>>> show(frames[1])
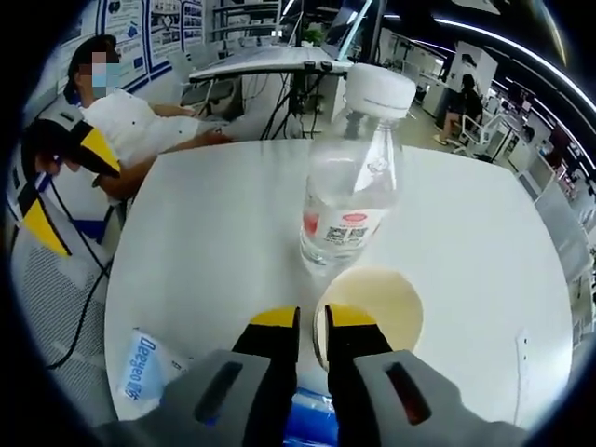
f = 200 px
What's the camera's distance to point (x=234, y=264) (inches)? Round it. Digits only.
7
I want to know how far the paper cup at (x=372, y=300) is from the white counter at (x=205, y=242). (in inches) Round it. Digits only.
7
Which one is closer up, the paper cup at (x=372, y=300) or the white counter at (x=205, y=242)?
paper cup
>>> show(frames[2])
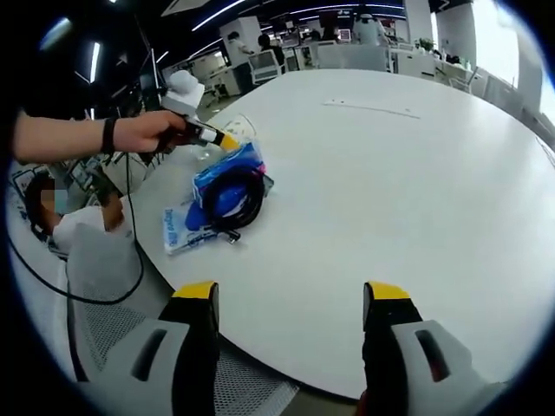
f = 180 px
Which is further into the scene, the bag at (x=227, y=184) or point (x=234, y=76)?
point (x=234, y=76)
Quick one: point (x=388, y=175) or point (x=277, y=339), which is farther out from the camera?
point (x=388, y=175)
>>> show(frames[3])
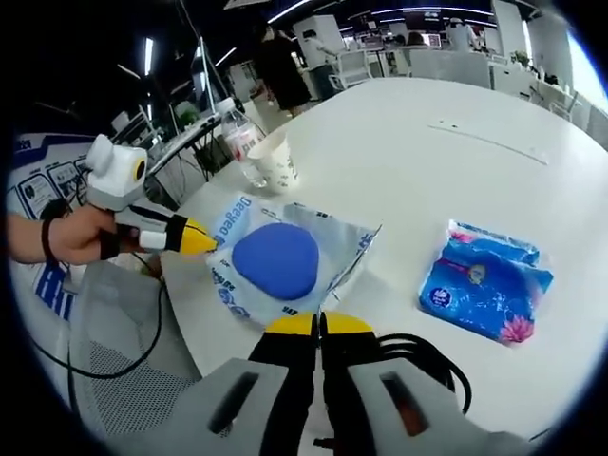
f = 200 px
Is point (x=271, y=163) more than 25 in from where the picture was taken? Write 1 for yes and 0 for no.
0
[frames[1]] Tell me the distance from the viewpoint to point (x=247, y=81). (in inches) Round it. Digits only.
47
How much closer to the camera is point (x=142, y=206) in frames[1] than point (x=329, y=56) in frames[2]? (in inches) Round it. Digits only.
25
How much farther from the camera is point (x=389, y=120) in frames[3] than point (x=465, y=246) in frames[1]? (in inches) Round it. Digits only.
7
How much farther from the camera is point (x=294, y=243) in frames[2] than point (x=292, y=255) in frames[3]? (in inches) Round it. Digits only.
2
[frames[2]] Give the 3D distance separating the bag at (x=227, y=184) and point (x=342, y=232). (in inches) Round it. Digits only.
8
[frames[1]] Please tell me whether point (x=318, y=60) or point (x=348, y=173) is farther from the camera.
point (x=318, y=60)
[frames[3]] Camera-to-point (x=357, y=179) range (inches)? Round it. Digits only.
12
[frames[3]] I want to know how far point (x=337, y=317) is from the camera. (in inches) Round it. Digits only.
4
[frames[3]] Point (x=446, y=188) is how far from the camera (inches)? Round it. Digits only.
9
